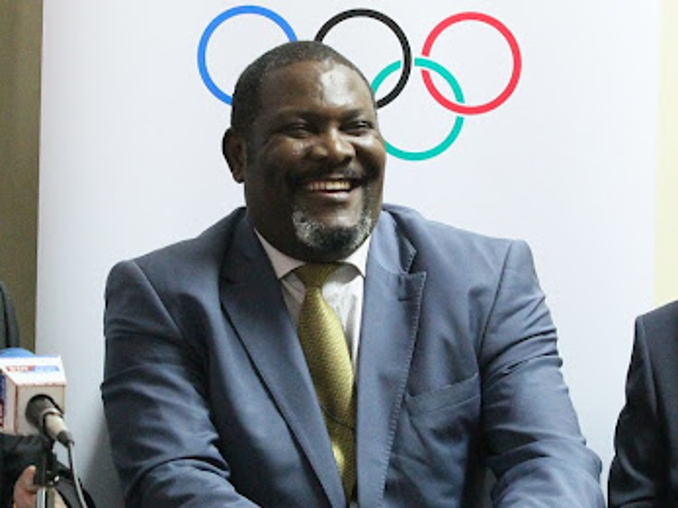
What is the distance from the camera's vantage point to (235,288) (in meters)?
3.59

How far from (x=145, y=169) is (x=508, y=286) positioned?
86 cm

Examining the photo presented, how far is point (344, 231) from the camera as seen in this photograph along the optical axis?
12.0 feet

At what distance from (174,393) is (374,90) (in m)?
0.96

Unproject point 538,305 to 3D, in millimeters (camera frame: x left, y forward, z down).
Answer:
(-418, 3743, 109)

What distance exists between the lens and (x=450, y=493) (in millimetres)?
3514

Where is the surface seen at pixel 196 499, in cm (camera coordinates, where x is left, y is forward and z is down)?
(26, 320, 44)

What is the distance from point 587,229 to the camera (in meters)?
4.10

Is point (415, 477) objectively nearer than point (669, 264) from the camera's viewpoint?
Yes

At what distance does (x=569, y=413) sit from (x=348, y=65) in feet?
2.85

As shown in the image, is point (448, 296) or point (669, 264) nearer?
point (448, 296)

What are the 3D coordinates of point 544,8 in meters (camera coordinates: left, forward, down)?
(-0.47, 4.10, -0.56)

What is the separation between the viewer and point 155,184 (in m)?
3.96

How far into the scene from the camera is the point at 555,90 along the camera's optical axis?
13.5 ft

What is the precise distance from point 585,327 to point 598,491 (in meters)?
0.71

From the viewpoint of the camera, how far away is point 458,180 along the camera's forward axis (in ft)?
13.4

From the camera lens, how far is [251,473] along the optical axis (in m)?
3.42

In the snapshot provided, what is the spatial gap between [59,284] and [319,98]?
73 centimetres

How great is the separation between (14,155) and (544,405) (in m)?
1.65

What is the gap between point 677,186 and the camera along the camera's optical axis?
473 centimetres
